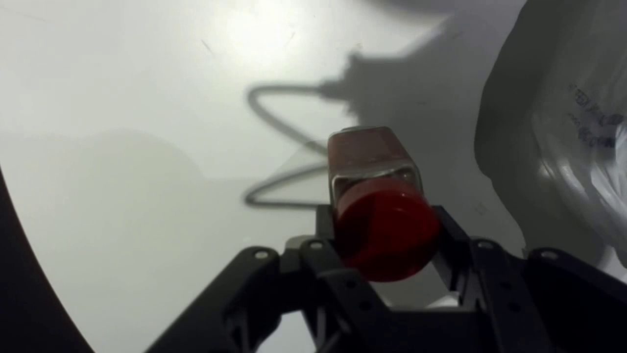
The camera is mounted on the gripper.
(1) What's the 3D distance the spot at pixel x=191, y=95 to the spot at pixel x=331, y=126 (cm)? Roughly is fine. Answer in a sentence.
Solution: Measured in 3D, the distance from the spot at pixel x=191, y=95 to the spot at pixel x=331, y=126 is 11 cm.
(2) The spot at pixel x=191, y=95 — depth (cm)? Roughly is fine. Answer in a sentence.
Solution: From where the picture was taken, the spot at pixel x=191, y=95 is about 27 cm away.
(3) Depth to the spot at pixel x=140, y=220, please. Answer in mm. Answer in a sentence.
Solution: Looking through the camera, the spot at pixel x=140, y=220 is about 312 mm away.
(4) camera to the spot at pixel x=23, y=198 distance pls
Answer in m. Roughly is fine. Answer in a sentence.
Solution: The spot at pixel x=23, y=198 appears at a camera distance of 0.31 m.
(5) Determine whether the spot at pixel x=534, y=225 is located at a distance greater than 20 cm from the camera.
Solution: yes
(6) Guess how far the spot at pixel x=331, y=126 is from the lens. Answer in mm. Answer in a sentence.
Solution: The estimated depth of the spot at pixel x=331, y=126 from the camera is 276 mm.
